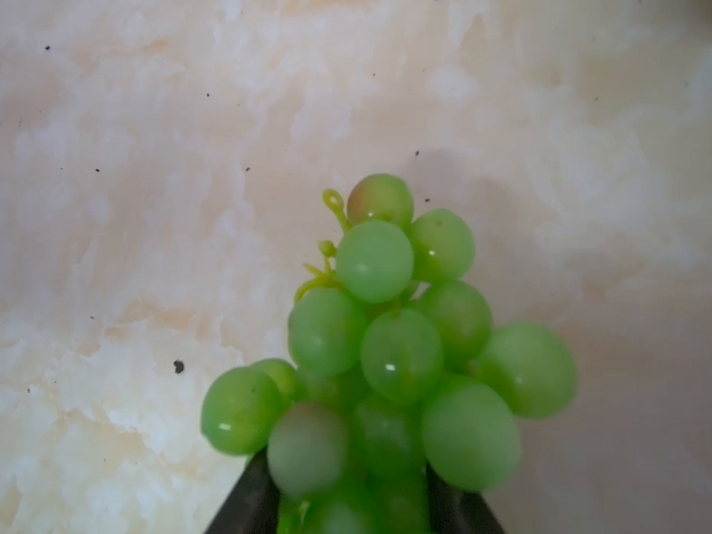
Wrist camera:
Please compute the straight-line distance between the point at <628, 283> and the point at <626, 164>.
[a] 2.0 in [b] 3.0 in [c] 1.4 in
c
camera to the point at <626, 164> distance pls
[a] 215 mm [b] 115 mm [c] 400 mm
b
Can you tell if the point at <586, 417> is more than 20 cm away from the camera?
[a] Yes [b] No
b
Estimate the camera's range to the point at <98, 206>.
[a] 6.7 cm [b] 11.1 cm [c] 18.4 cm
c
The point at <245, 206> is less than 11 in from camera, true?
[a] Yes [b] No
a
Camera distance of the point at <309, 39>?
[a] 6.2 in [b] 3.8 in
a
